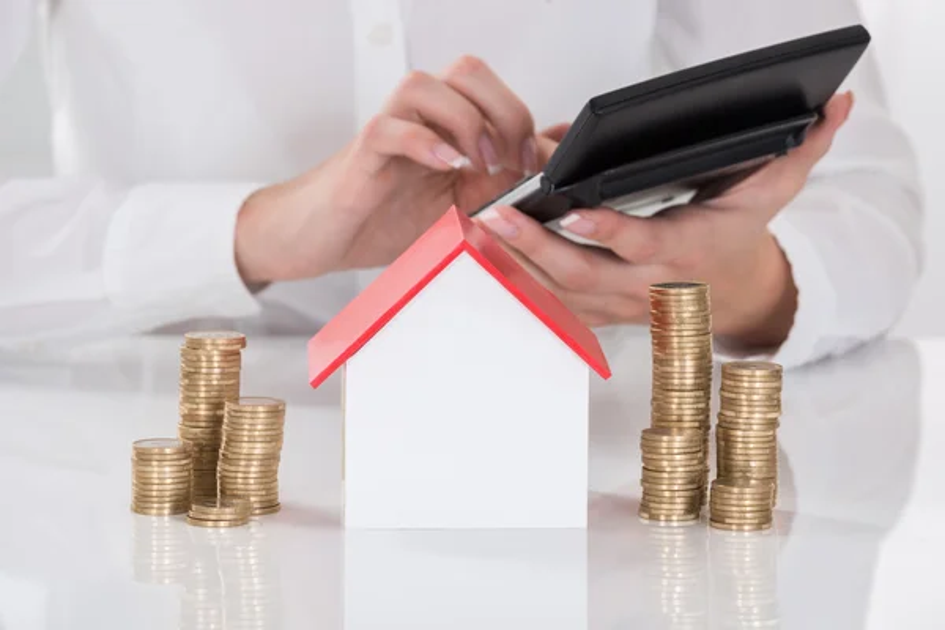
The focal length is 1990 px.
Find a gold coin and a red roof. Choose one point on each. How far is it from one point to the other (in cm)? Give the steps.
Gold coin: at (741, 526), depth ≈ 70.5 cm
Red roof: at (426, 271), depth ≈ 70.1 cm
Offset across the image ≈ 14.3 cm
Depth offset = 70.5 - 70.1 = 0.4 cm
Total distance = sqrt(offset across the image^2 + depth offset^2) = sqrt(14.3^2 + 0.4^2) = 14.3 cm
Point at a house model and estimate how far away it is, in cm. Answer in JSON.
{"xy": [460, 389], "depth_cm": 70.7}
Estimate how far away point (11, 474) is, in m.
0.767
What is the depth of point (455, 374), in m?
0.707
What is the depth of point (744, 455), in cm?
71.5
